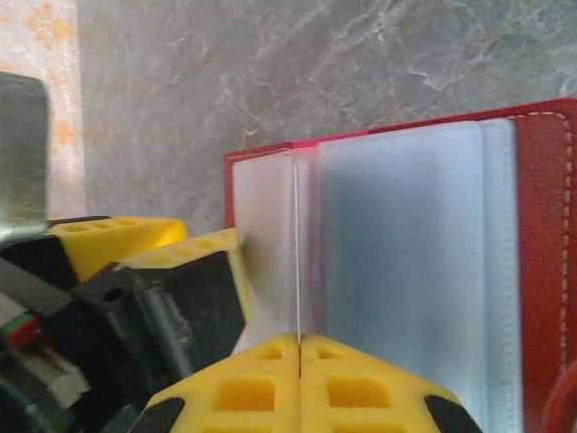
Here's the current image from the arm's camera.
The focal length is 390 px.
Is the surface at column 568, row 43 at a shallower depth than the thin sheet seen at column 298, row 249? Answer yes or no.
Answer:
yes
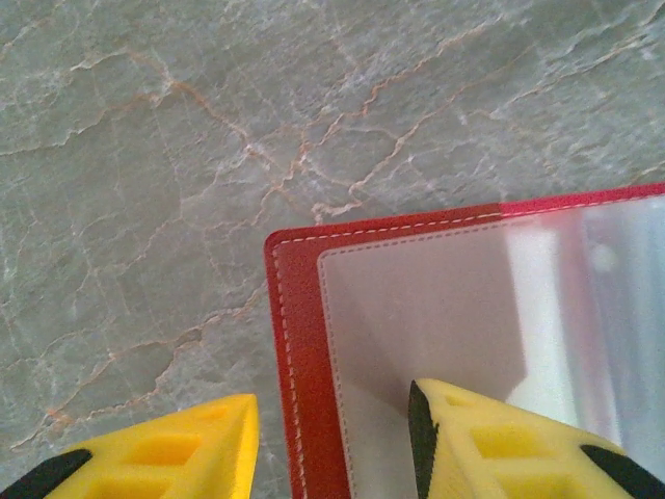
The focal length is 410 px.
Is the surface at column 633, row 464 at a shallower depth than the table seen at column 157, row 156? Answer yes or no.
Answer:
yes
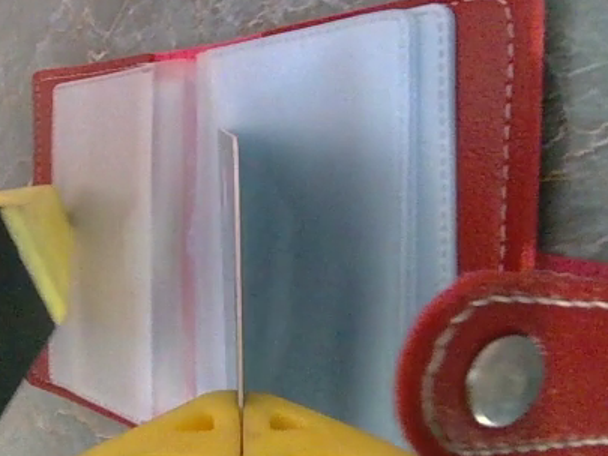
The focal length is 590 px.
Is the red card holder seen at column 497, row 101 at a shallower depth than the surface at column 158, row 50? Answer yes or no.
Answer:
yes
